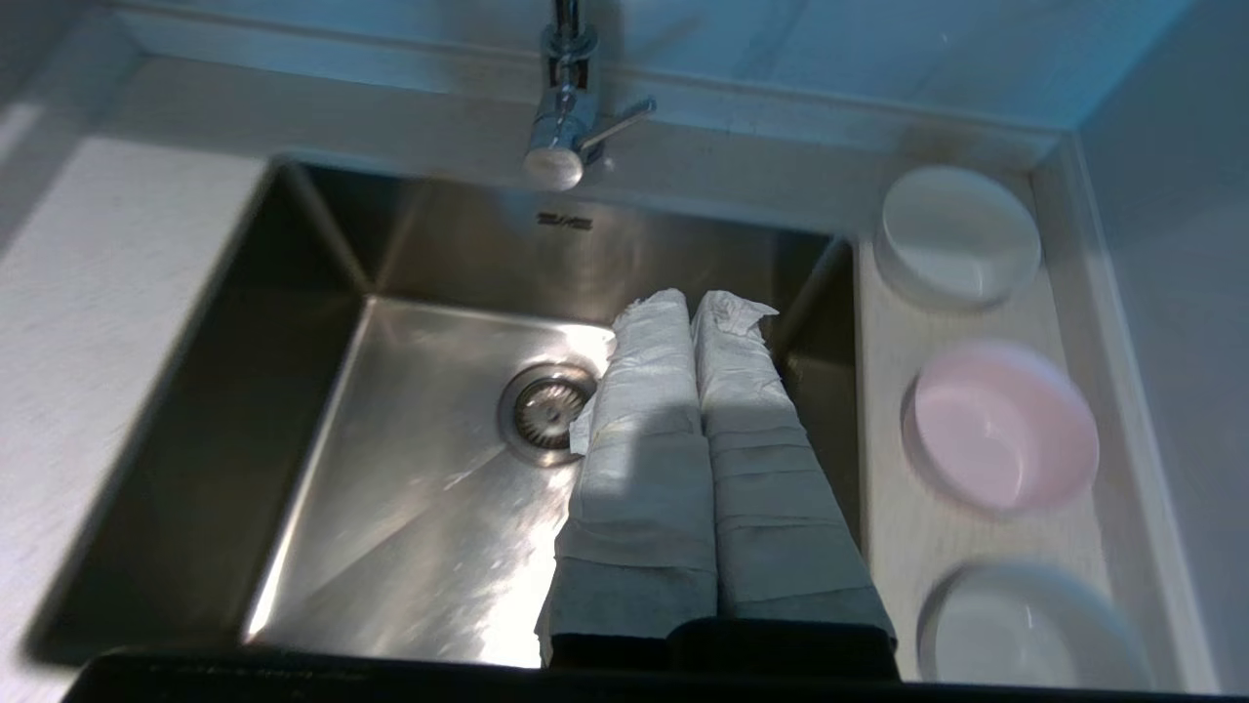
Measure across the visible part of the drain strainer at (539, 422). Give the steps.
Real span ≈ 11.1 cm
Edge pixels: (529, 459), (556, 365)
Apparent span = √((556 - 529)² + (459 - 365)²) = 98 px
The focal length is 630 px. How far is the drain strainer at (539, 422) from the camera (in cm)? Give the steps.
Depth = focal length × real span / apparent span = 630 × 11.1 / 98 = 71.4 cm
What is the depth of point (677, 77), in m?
0.543
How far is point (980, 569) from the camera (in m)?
0.403
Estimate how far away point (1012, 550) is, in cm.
41.2
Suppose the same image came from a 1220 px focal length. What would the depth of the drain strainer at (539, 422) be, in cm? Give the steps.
Depth = focal length × real span / apparent span = 1220 × 11.1 / 98 = 138.2 cm
